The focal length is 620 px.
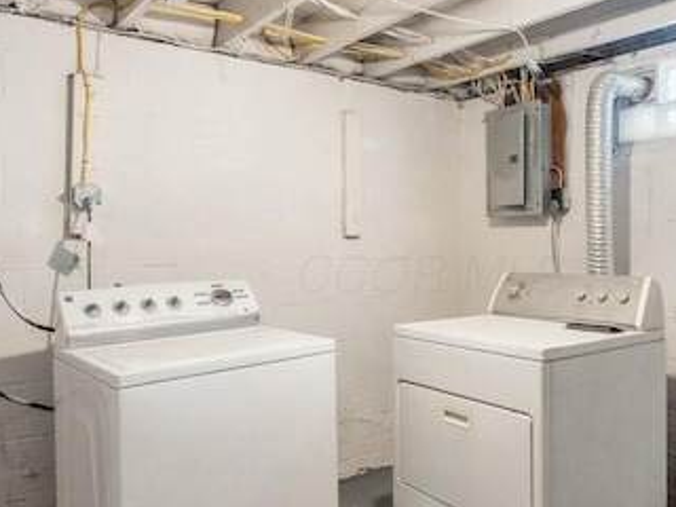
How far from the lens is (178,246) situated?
107 inches

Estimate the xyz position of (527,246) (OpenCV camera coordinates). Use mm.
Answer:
(996, -37, 3145)

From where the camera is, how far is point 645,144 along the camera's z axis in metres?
2.61

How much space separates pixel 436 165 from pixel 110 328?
1.98 m

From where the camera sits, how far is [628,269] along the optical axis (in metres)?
2.67

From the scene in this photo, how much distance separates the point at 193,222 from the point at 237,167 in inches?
12.6

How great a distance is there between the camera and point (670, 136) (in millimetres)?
2507

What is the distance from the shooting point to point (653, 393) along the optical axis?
200cm

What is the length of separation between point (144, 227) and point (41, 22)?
32.0 inches

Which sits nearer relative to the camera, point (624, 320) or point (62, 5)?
point (624, 320)

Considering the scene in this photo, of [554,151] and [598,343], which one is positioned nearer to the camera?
[598,343]

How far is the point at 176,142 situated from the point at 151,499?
1498 mm

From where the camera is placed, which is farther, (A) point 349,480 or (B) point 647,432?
(A) point 349,480

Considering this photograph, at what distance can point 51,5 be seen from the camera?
254 cm

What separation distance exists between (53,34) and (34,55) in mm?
109

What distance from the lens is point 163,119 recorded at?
8.88 ft

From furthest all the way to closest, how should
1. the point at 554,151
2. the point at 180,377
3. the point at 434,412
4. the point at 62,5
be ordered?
the point at 554,151 > the point at 62,5 > the point at 434,412 > the point at 180,377

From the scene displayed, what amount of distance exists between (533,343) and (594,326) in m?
0.44

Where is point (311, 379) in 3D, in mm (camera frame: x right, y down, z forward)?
(-73, 404, 2017)

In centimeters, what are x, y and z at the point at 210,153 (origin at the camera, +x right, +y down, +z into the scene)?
(-53, -43, 280)

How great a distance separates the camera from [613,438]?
1882mm

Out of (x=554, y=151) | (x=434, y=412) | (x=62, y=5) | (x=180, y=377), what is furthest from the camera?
(x=554, y=151)

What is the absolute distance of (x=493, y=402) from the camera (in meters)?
1.88
